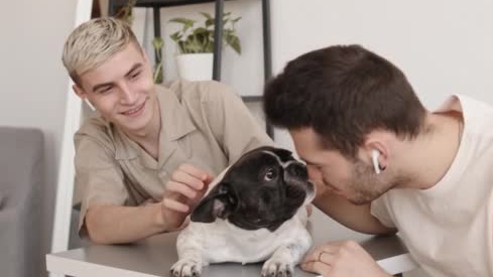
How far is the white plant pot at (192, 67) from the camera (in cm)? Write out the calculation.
Opposite edges: (177, 66), (213, 66)
Actual size ≈ 13.1 cm
Apparent size = 213 − 177 = 36 px
Focal length ≈ 780 px
Distance from the camera = focal length × actual size / apparent size = 780 × 13.1 / 36 = 283.8 cm
